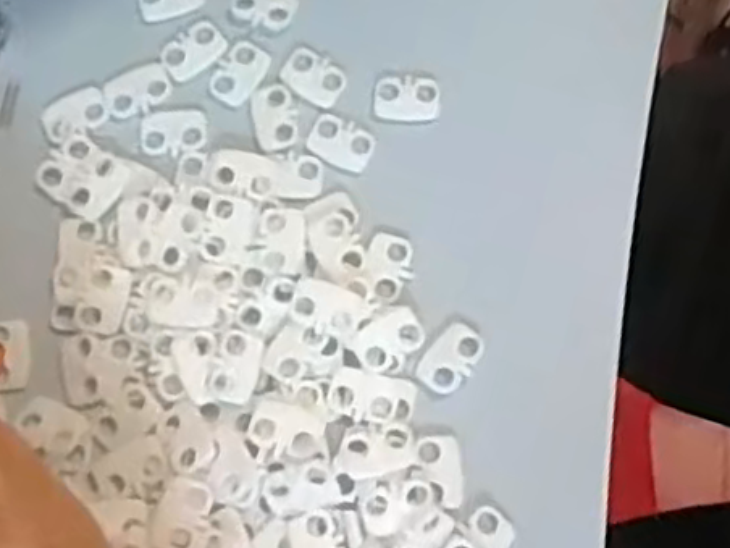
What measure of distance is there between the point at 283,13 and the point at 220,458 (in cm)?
12.3

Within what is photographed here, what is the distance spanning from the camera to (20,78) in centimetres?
29.2

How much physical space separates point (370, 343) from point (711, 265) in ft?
1.00

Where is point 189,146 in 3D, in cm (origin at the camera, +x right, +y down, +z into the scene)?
(-4.8, -3.5, 28.5)

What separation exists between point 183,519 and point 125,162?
0.315 ft

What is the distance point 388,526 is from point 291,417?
0.04 m

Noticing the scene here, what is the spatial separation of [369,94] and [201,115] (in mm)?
47

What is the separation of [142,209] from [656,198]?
12.66 inches

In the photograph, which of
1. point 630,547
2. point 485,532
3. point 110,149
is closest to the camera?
point 485,532

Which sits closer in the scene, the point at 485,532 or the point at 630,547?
the point at 485,532

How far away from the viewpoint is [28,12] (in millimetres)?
296

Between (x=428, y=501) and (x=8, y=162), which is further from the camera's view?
(x=8, y=162)

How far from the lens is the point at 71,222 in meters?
0.28

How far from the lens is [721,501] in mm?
502

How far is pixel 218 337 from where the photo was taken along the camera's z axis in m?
0.27

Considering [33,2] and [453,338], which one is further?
[33,2]

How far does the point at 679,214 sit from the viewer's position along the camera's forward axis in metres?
0.52

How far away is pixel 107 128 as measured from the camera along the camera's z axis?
0.941 feet

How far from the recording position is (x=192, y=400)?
0.875 feet

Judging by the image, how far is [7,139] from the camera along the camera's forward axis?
289mm

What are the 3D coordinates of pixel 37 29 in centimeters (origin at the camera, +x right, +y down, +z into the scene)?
(-9.3, -6.9, 29.4)

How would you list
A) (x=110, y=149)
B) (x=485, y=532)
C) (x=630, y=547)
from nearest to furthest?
(x=485, y=532)
(x=110, y=149)
(x=630, y=547)

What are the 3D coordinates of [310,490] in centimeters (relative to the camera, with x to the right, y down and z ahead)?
(-1.3, 5.3, 25.9)
